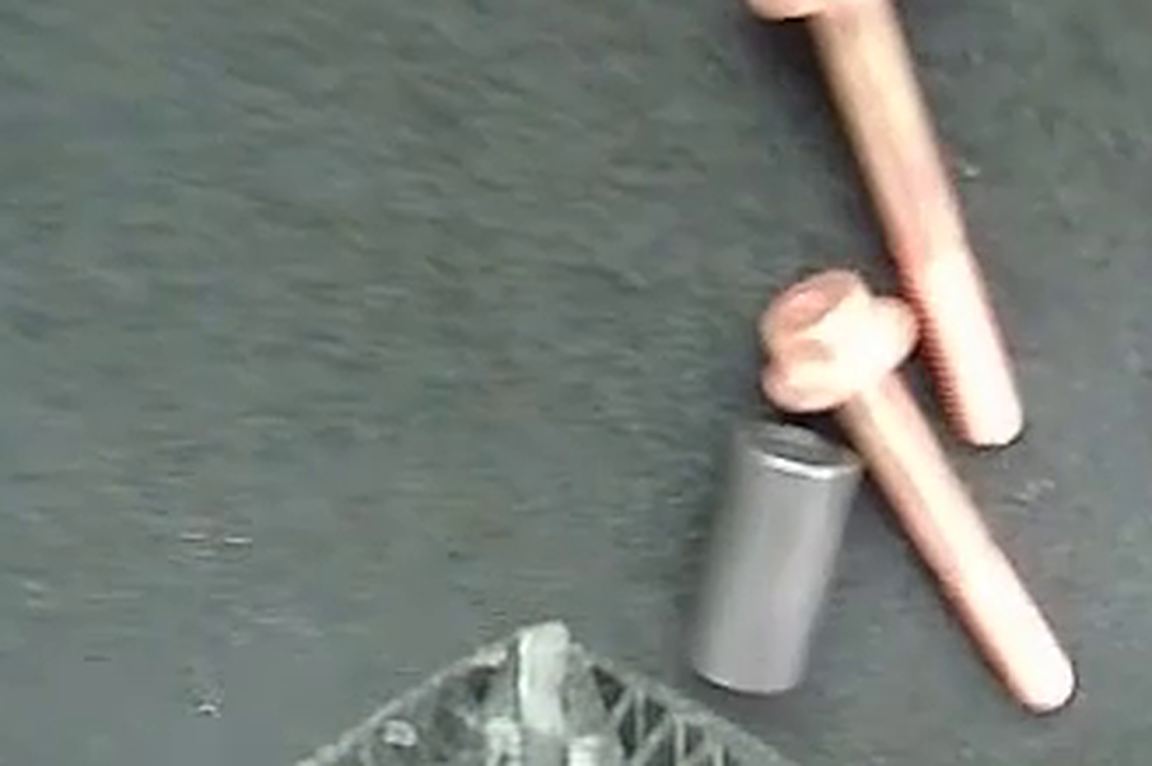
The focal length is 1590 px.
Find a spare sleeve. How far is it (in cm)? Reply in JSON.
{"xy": [772, 557], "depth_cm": 21.1}
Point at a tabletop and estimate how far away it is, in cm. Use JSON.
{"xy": [33, 180], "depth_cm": 19.0}
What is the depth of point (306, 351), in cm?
19.9
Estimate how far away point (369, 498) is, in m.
0.206
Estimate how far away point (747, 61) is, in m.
0.192
